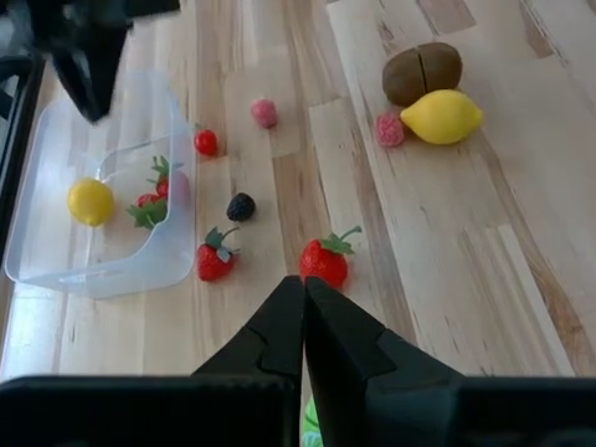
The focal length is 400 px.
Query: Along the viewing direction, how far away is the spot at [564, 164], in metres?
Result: Roughly 0.312 m
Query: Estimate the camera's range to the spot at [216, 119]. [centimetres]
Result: Roughly 41.9 cm
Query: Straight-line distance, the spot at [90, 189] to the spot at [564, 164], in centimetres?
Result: Roughly 40.7 cm
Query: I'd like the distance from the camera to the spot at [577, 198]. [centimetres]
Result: Roughly 29.9 cm
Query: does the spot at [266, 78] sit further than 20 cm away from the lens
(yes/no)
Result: Yes
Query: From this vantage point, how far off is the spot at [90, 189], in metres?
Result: Roughly 0.377 m
